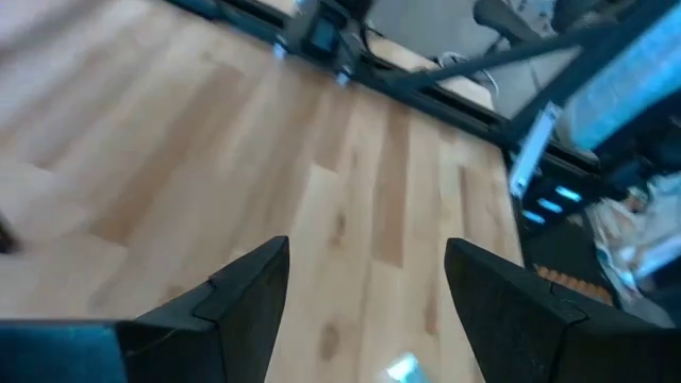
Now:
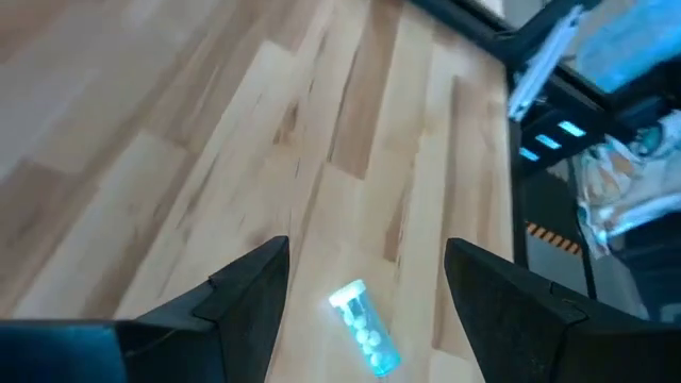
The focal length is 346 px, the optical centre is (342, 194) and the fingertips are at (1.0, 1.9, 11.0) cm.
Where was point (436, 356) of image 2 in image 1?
out of view
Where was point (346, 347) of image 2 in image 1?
out of view
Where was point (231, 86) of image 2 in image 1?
[293, 208]
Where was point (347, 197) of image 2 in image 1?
[391, 285]
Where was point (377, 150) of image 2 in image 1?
[408, 241]
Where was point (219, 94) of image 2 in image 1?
[286, 214]
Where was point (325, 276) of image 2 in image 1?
[382, 353]
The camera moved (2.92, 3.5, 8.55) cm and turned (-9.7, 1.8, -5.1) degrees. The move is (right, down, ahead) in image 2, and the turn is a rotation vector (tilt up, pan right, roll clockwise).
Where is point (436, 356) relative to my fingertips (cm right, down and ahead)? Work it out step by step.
Match in image 1: out of view, so can't triangulate
Depth by eye ≈ 27.5 cm
Right of the camera = (x − centre x) × depth ÷ focal length = (436 − 342) × 27.5 ÷ 346 = 7.5 cm
Down from the camera = (y − centre y) × depth ÷ focal length = (356 − 194) × 27.5 ÷ 346 = 12.9 cm
Offset = (right, down, depth) − fingertips = (7.5, 12.9, 27.5) − (1.0, 1.9, 11.0) = (6.5, 11.0, 16.5) cm
Between the fingers? no
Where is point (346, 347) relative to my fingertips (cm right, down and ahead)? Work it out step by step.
Match in image 1: out of view, so can't triangulate
Depth by eye ≈ 24.7 cm
Right of the camera = (x − centre x) × depth ÷ focal length = (346 − 342) × 24.7 ÷ 346 = 0.3 cm
Down from the camera = (y − centre y) × depth ÷ focal length = (347 − 194) × 24.7 ÷ 346 = 10.9 cm
Offset = (right, down, depth) − fingertips = (0.3, 10.9, 24.7) − (1.0, 1.9, 11.0) = (-0.7, 9.0, 13.7) cm
Between the fingers? no
